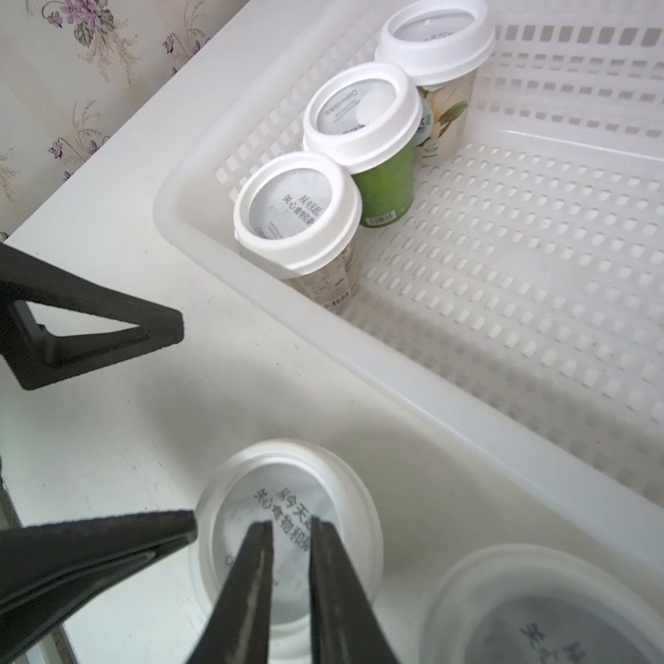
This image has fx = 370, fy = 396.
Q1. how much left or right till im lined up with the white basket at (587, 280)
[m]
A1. right 0.173

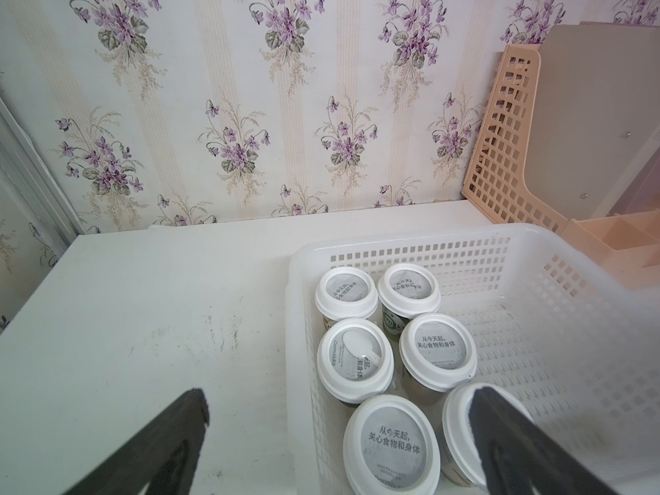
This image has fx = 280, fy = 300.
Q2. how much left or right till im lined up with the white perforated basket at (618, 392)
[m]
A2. right 0.286

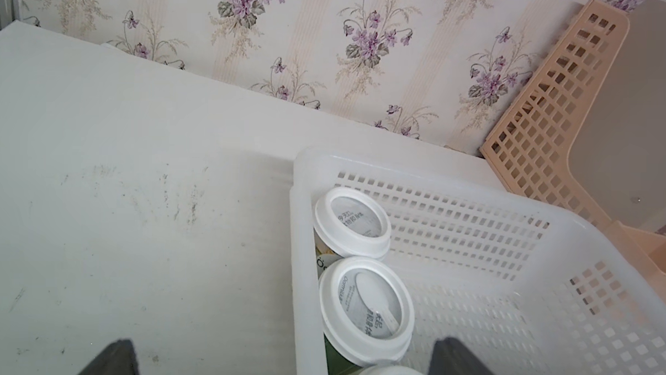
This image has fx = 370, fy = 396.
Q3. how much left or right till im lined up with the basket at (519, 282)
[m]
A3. right 0.260

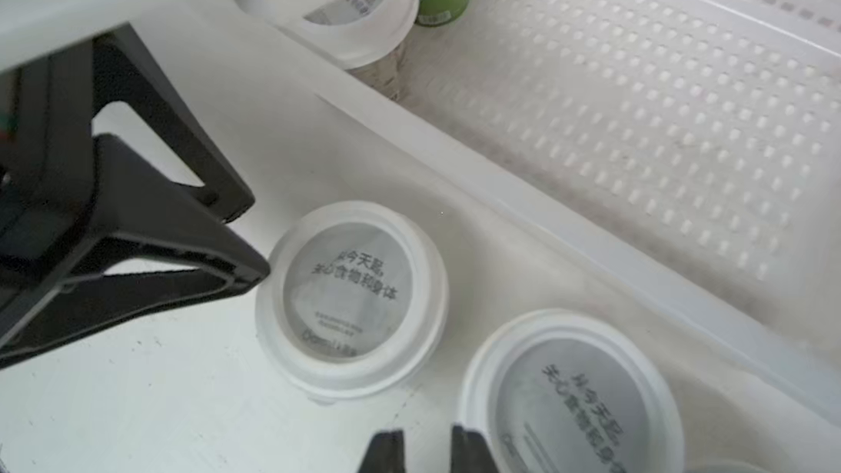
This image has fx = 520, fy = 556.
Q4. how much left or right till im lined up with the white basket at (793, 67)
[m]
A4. right 0.225

